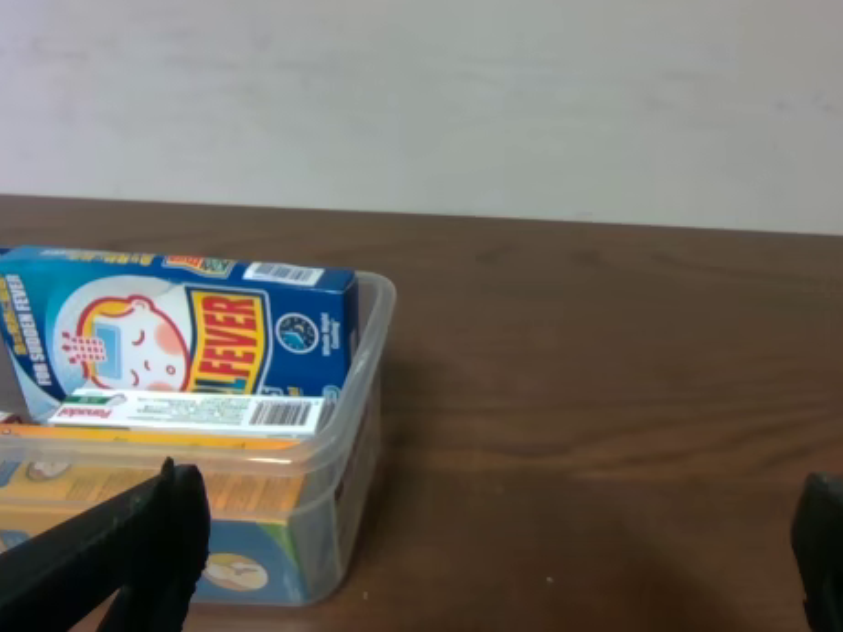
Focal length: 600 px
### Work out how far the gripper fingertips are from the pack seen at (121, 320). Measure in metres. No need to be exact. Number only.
0.27

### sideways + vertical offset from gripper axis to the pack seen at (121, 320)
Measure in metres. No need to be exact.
0.18 to the left, 0.06 down

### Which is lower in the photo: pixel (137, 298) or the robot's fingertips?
the robot's fingertips

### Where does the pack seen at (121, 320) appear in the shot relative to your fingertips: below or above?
above

